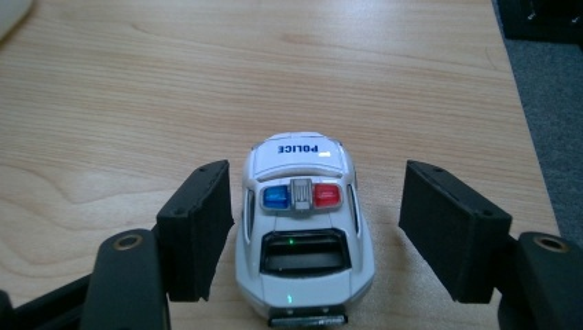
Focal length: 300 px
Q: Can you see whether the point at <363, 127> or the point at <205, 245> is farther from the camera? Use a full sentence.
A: Measured from the camera, the farther of the point at <363, 127> and the point at <205, 245> is the point at <363, 127>.
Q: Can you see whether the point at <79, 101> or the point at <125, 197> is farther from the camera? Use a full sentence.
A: Measured from the camera, the farther of the point at <79, 101> and the point at <125, 197> is the point at <79, 101>.
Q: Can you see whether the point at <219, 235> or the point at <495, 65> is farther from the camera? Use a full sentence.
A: Measured from the camera, the farther of the point at <219, 235> and the point at <495, 65> is the point at <495, 65>.
